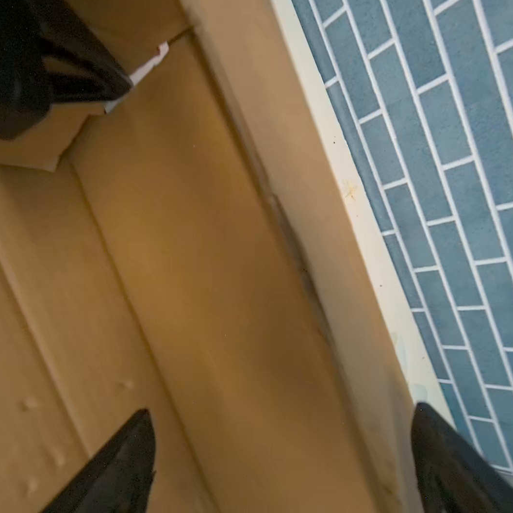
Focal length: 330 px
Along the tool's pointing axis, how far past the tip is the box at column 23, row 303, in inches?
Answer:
3.1 in.
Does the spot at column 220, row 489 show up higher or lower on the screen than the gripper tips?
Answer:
Lower.
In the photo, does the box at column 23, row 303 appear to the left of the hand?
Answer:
Yes
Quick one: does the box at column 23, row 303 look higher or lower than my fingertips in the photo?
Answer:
Higher.
